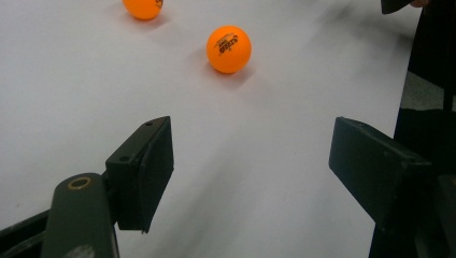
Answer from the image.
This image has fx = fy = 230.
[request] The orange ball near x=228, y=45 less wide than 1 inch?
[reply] no
